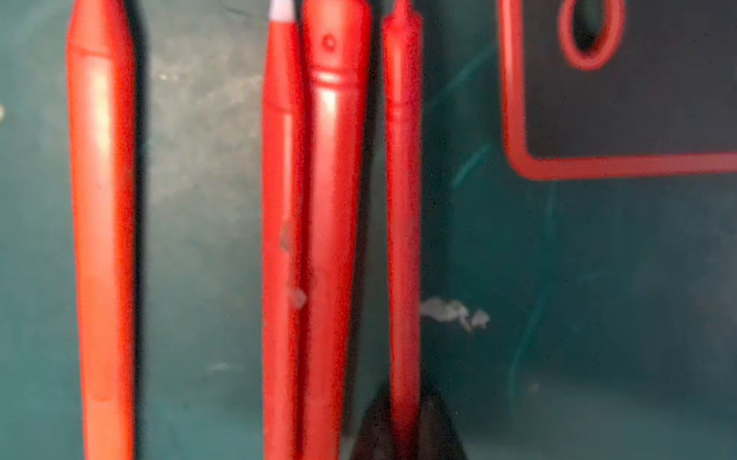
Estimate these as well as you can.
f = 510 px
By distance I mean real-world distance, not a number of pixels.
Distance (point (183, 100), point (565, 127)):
5.6cm
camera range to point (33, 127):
8.2cm
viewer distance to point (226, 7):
6.9cm
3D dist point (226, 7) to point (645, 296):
7.7cm
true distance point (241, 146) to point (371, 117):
2.1cm
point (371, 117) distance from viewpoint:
7.4cm
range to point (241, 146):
7.9cm
